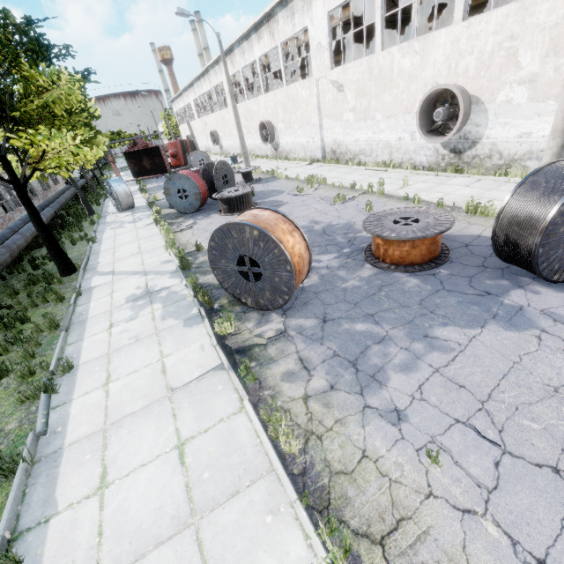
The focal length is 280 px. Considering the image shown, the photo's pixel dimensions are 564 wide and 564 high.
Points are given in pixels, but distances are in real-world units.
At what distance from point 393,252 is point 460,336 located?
2.61 meters

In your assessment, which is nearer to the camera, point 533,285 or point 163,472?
point 163,472

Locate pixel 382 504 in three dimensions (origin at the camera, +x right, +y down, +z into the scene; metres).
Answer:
(1.06, 2.34, 2.96)

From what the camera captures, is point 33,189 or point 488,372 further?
point 33,189

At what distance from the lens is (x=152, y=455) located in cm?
388

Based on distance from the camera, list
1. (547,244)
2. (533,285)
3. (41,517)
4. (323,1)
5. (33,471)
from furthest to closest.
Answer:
(323,1) > (533,285) > (547,244) > (33,471) > (41,517)

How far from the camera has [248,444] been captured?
3.77m

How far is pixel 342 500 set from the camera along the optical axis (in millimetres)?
3049

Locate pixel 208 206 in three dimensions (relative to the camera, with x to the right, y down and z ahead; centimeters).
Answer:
(-411, -421, 1576)

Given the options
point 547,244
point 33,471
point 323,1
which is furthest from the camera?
point 323,1

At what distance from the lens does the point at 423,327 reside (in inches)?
198

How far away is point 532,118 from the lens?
983 centimetres

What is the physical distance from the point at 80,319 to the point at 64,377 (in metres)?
2.31

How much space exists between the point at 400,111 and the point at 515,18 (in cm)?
516

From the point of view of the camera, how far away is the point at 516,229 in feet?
16.6

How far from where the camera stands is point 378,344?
487 centimetres

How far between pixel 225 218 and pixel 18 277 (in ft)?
27.9

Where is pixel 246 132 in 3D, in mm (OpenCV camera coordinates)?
(-3975, -16635, 31406)

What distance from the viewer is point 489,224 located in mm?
7953

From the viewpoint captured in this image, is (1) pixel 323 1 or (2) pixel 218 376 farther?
(1) pixel 323 1

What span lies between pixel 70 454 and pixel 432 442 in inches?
195

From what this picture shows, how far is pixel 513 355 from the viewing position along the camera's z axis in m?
4.21

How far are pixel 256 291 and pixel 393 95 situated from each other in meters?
13.9
